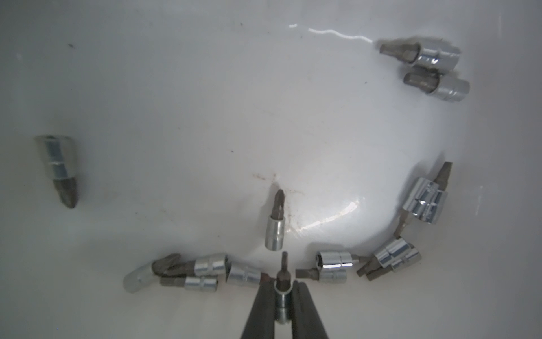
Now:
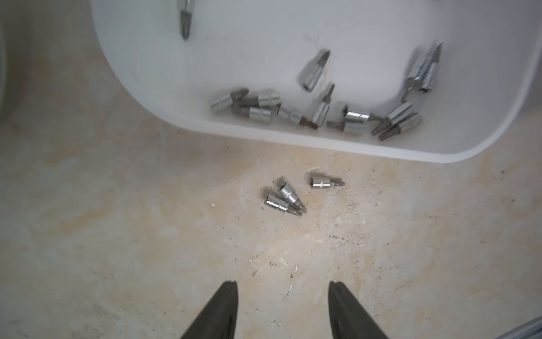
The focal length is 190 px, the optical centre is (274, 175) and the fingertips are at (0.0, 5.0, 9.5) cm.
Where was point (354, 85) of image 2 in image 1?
[330, 221]
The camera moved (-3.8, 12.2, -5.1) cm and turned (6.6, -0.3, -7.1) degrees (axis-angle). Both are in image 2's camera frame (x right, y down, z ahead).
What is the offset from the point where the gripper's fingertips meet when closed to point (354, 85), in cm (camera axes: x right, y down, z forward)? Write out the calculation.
Same point in image 1: (330, 221)
Lens distortion: small
Corrected for the turn = (330, 221) rotated by (-6.6, 0.3, 7.1) degrees = (325, 252)
Parallax in y = 252 - 85 = 167 px
Pixels from centre = 252 - 175 = 77 px
Depth = (focal length * move down - pixels from centre * move ahead) / parallax = (190 * 12.2 - 77 * (-5.1)) / 167 = (2318 - (-392.7)) / 167 = 2710.7 / 167 = 16.2 cm
Right of the camera: about 6.8 cm
Down from the camera: about -7.2 cm
Offset = (right, down, depth) - fingertips = (6.8, -7.2, 16.2) - (0.0, 5.0, 9.5) = (6.8, -12.2, 6.7) cm
Would the fingertips close on that exact spot? no
